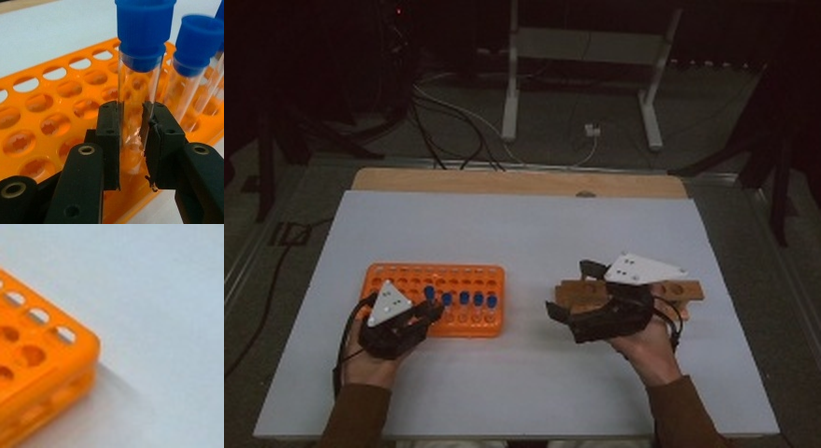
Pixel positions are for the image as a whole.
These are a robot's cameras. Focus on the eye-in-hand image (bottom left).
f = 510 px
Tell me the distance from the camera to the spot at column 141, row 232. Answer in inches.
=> 18.1 inches
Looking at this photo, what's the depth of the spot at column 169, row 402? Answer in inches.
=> 12.6 inches
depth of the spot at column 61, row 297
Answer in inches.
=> 15.3 inches
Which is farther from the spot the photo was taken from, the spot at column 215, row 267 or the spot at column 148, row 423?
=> the spot at column 215, row 267
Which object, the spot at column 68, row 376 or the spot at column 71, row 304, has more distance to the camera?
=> the spot at column 71, row 304
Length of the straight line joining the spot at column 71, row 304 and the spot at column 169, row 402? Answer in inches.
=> 4.3 inches
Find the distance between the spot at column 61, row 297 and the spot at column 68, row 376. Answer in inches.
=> 5.0 inches
